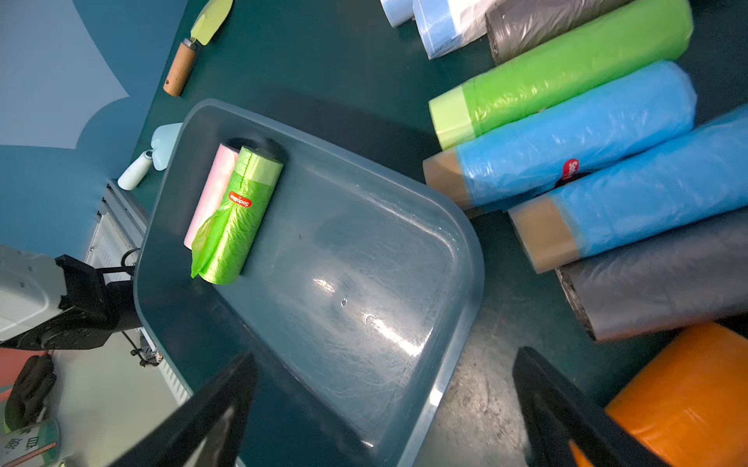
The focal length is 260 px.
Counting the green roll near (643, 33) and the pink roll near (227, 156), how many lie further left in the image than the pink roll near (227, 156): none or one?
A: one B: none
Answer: B
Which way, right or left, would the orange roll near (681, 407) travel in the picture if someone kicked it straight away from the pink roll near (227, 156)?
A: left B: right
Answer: B
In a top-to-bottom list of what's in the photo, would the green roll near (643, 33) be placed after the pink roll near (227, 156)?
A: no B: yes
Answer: A
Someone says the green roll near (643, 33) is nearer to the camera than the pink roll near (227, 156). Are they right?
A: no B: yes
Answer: B
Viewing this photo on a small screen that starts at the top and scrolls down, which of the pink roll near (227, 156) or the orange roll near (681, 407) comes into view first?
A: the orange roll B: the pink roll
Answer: B
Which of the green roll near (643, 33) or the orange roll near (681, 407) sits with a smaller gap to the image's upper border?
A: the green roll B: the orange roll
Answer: A
